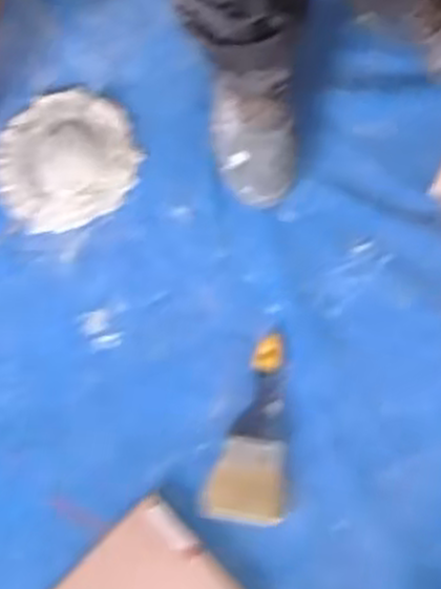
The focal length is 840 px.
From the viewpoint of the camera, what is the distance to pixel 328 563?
104.3 cm

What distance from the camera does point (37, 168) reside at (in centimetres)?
117.7

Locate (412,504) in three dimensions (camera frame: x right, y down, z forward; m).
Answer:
(0.237, 0.257, 1.061)

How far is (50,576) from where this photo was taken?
108.3cm

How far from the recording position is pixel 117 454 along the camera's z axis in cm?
111.8

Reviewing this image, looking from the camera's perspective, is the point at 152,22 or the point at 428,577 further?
the point at 152,22

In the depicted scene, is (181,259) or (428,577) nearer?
(428,577)

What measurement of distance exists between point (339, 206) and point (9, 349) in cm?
47.8

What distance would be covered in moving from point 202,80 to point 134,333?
0.358 m

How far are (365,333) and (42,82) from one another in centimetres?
57.2

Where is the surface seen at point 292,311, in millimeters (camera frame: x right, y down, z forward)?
(94, 21, 1103)

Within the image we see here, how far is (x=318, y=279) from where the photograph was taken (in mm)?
1109

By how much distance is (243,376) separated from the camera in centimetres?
109.9

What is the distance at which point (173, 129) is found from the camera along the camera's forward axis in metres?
1.162

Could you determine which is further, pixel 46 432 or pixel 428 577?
pixel 46 432

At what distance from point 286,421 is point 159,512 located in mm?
189

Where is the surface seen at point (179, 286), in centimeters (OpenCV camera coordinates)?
(-5.4, -1.2, 113.4)

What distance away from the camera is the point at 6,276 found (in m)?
1.169

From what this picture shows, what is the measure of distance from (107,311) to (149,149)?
0.228 meters

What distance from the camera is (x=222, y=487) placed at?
1073 millimetres

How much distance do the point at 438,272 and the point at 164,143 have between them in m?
0.413
